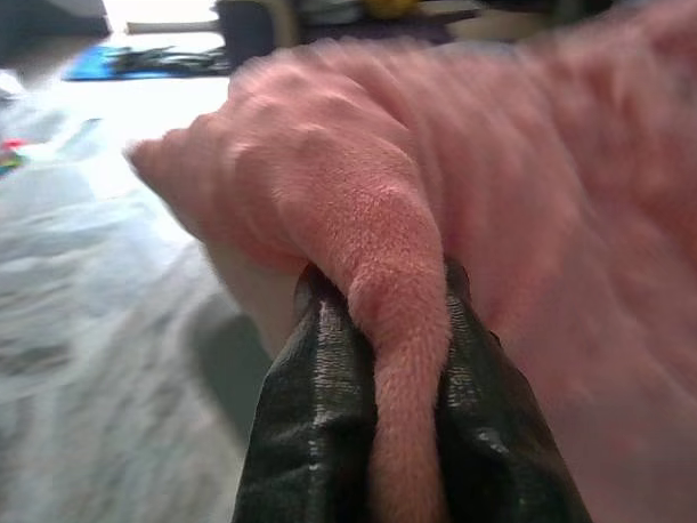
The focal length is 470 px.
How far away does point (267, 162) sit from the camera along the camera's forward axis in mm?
89

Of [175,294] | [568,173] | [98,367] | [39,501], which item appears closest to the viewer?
[568,173]

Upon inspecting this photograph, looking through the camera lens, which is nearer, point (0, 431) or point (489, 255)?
point (489, 255)

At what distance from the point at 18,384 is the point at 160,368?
27.7cm

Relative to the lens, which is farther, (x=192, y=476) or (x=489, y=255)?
(x=192, y=476)

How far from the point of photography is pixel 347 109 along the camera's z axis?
0.317 feet

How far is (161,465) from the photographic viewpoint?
0.84 meters

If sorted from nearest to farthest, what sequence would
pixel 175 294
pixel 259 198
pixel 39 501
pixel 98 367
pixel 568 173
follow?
pixel 259 198 < pixel 568 173 < pixel 39 501 < pixel 98 367 < pixel 175 294

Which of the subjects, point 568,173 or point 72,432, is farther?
point 72,432

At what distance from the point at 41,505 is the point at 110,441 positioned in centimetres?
13.3

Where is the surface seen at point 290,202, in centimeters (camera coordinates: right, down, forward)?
(-1.0, -1.0, 8.0)

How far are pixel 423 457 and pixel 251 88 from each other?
0.324 feet

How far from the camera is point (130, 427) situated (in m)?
0.88

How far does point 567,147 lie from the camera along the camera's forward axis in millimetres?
134

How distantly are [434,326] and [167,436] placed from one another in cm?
93.8

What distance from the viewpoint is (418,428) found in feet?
0.18

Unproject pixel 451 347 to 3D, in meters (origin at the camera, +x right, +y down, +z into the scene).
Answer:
(0.013, 0.011, 0.061)

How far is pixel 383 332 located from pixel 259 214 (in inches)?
1.72

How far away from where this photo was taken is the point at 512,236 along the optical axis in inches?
4.29

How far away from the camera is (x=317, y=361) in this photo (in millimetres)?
62

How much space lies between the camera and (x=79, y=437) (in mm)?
869

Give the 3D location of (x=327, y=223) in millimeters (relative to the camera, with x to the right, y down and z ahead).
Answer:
(-3, -6, 73)

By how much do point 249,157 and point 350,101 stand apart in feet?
0.09
